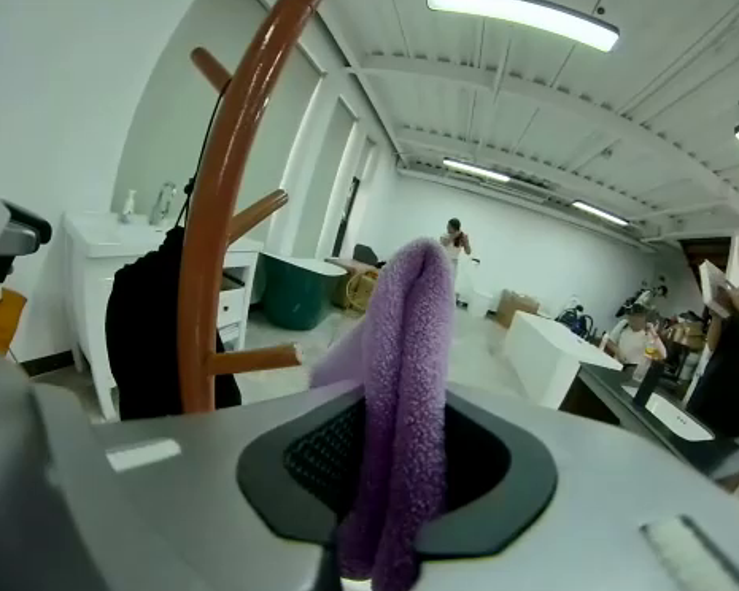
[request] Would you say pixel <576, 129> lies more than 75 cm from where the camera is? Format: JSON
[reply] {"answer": true}
